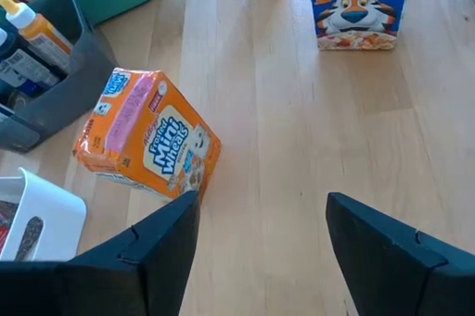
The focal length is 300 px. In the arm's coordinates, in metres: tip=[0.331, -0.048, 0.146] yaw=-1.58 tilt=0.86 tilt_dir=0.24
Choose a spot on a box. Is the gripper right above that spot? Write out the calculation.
Box: at (147, 135)
Spot straight below the gripper: (301, 260)
Offset right in the image ~ -0.088 m
Offset up in the image ~ 0.071 m
Image right, in the arm's axes = (cos(yaw), sin(yaw)) = (cos(-1.58), sin(-1.58)) = (-0.009, -1.000)
Image up, in the arm's axes = (-sin(yaw), cos(yaw)) = (1.000, -0.009)
Move = offset right * image right + offset up * image up = -0.088 * (-0.009, -1.000) + 0.071 * (1.000, -0.009) = (0.072, 0.087) m
Goal = tip + move = (0.331, -0.048) + (0.072, 0.087) = (0.403, 0.039) m
Distance to move = sqrt(0.072**2 + 0.087**2) = 0.113 m
Lined up (within 0.02 m)? 0.113 >= 0.02, so no
